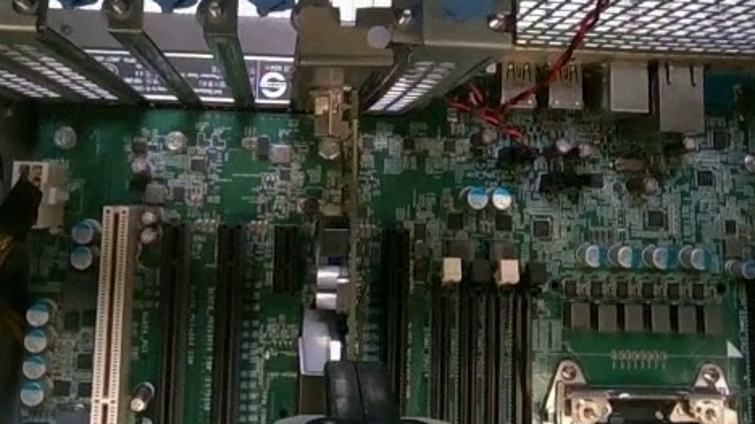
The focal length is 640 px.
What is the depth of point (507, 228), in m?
0.244
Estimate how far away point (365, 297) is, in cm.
24.0
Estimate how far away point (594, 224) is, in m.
0.246
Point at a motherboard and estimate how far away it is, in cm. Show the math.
Location: (552, 282)
Edge pixels: (29, 279), (753, 296)
Size in the image = √((753 - 29)² + (296 - 279)²) = 724 px
Actual size ≈ 27.7 cm
Depth = focal length × actual size / size in the image = 640 × 27.7 / 724 = 24.5 cm
